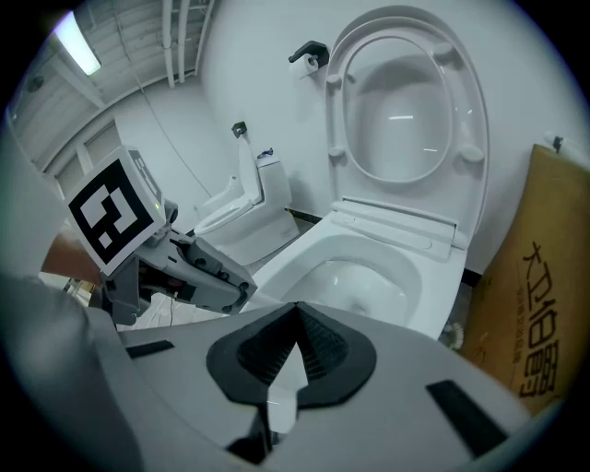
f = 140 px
How far off is the bowl at <369, 277> from whoever took this picture? Tell me briefly.
14.7 inches.
distance camera the spot at <228, 194>
Tell me briefly.
64.4 inches or so.
Need depth of the spot at <266, 244> from the camera. Tell me briefly.
Depth: 41.9 inches.
what is distance between the bowl at <369, 277> and the spot at <211, 288>
Tell me briefly.
Around 15.6 inches, point to point.
